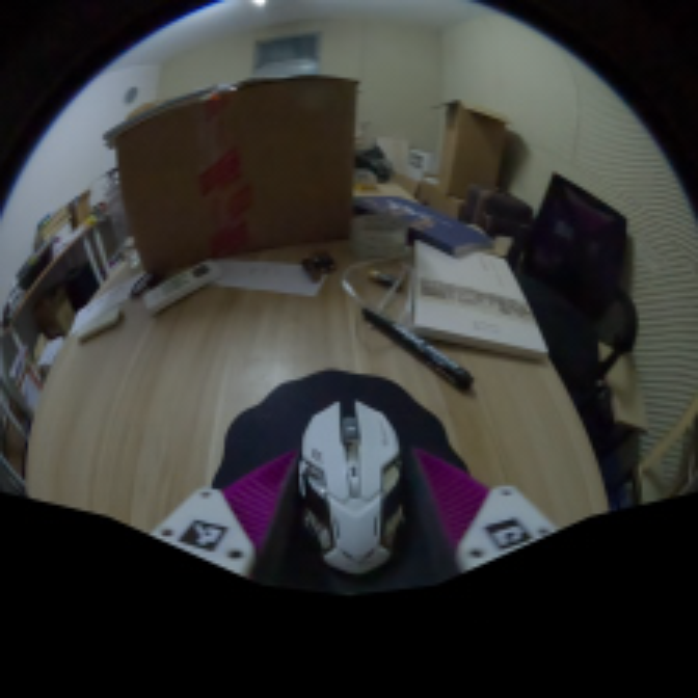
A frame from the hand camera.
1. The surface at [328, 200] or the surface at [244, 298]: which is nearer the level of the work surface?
the surface at [244, 298]
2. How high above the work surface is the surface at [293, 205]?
about 3.0 inches
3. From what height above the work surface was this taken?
about 8.1 inches
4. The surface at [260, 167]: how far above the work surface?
about 6.1 inches
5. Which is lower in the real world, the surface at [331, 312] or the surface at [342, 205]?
the surface at [331, 312]
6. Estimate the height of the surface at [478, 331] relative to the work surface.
about 0.6 inches
